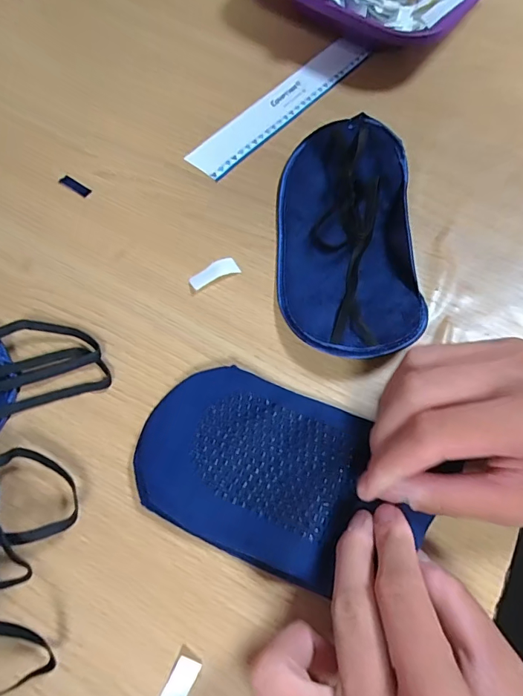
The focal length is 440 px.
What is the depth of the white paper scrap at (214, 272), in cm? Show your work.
Opposite edges: (188, 284), (237, 264)
True size ~ 3.4 cm
Size in the image = sqrt((237 - 188)**2 + (284 - 264)**2) = 53 px
Depth = focal length * true size / size in the image = 440 * 3.4 / 53 = 28.2 cm
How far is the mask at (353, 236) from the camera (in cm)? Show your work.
Opposite edges: (330, 122), (362, 358)
True size ~ 15.6 cm
Size in the image = sqrt((362 - 330)**2 + (358 - 122)**2) = 238 px
Depth = focal length * true size / size in the image = 440 * 15.6 / 238 = 28.8 cm
